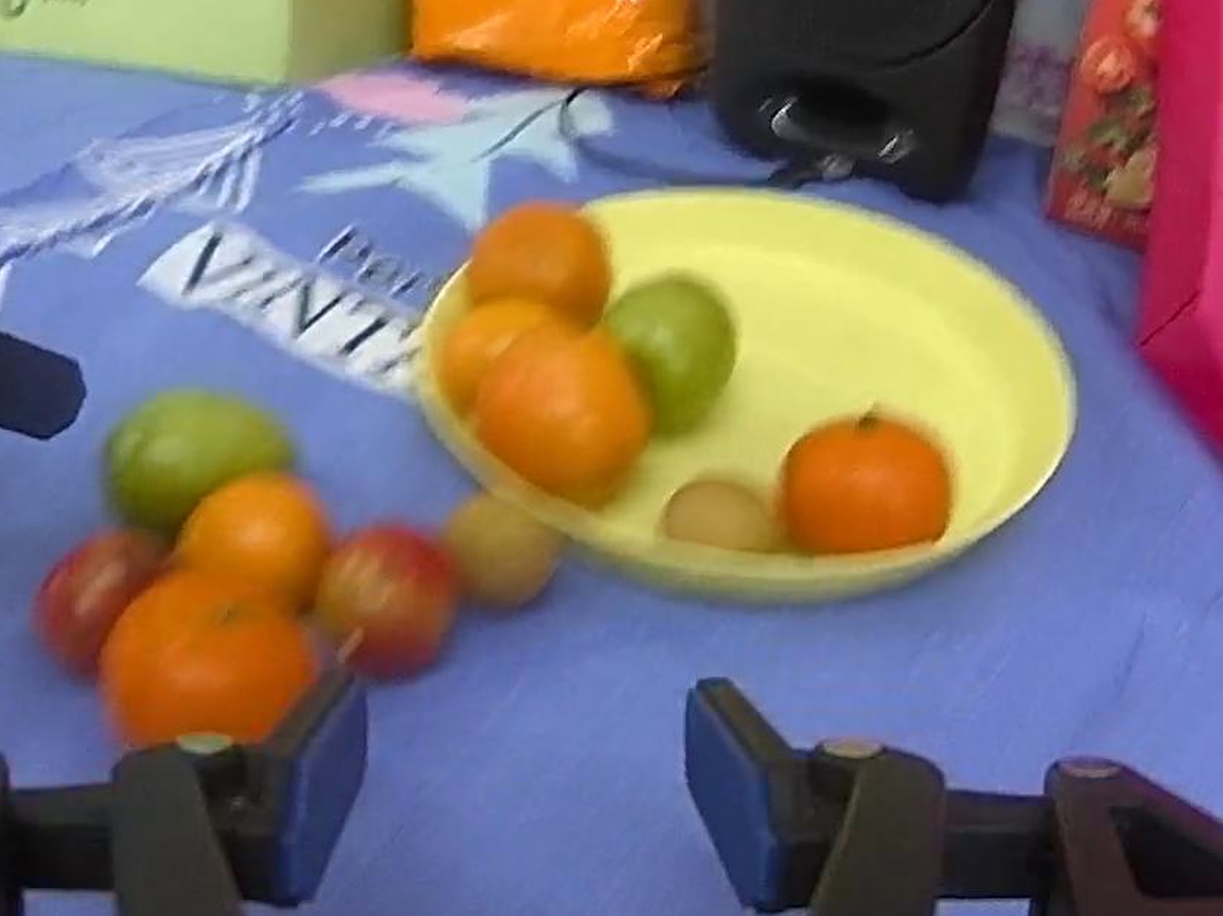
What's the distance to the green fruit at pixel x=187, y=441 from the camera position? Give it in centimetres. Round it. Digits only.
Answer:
24
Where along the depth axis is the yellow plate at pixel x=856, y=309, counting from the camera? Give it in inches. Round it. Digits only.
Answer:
14
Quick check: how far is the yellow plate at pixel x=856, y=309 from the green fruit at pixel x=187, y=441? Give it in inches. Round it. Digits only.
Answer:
9
